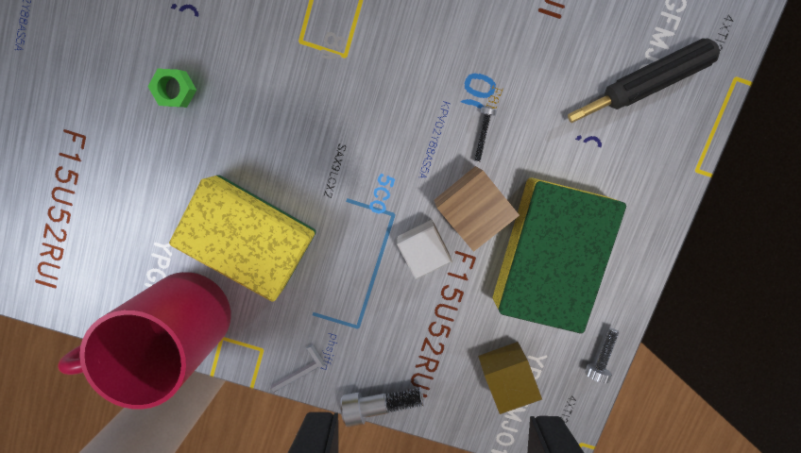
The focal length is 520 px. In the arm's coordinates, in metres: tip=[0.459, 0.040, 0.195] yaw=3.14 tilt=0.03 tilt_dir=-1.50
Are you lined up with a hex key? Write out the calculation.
Hex key: at (302, 371)
Where the gripper would land: (417, 256)
Offset right in the picture: about -0.090 m
Offset up in the picture: about -0.103 m
Picture right, in the arm's axes = (cos(yaw), sin(yaw)) = (cos(3.14), sin(3.14)) = (-1.000, 0.002)
Picture up, in the arm's axes = (-sin(yaw), cos(yaw)) = (-0.002, -1.000)
Move = offset right * picture right + offset up * picture up = -0.090 * (-1.000, 0.002) + (-0.103) * (-0.002, -1.000) = (0.090, 0.103) m
Goal = tip + move = (0.459, 0.040) + (0.090, 0.103) = (0.549, 0.143) m
Distance to move = sqrt(0.090^2 + 0.103^2) = 0.137 m
Lined up (within 0.02 m)? 0.137 >= 0.02, so no
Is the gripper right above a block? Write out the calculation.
Block: at (423, 249)
Where the gripper would land: (417, 256)
Offset right in the picture: about 0.005 m
Offset up in the picture: about 0.004 m
Picture right, in the arm's axes = (cos(yaw), sin(yaw)) = (cos(3.14), sin(3.14)) = (-1.000, 0.002)
Picture up, in the arm's axes = (-sin(yaw), cos(yaw)) = (-0.002, -1.000)
Move = offset right * picture right + offset up * picture up = 0.005 * (-1.000, 0.002) + 0.004 * (-0.002, -1.000) = (-0.005, -0.004) m
Goal = tip + move = (0.459, 0.040) + (-0.005, -0.004) = (0.454, 0.036) m
Distance to move = sqrt((-0.005)^2 + (-0.004)^2) = 0.006 m
Lined up (within 0.02 m)? 0.006 < 0.02, so yes
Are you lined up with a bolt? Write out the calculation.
Bolt: at (484, 131)
Where the gripper would land: (417, 256)
Offset right in the picture: about 0.048 m
Offset up in the picture: about 0.088 m
Picture right, in the arm's axes = (cos(yaw), sin(yaw)) = (cos(3.14), sin(3.14)) = (-1.000, 0.002)
Picture up, in the arm's axes = (-sin(yaw), cos(yaw)) = (-0.002, -1.000)
Move = offset right * picture right + offset up * picture up = 0.048 * (-1.000, 0.002) + 0.088 * (-0.002, -1.000) = (-0.048, -0.088) m
Goal = tip + move = (0.459, 0.040) + (-0.048, -0.088) = (0.411, -0.048) m
Distance to move = sqrt((-0.048)^2 + (-0.088)^2) = 0.100 m
Lined up (within 0.02 m)? 0.100 >= 0.02, so no
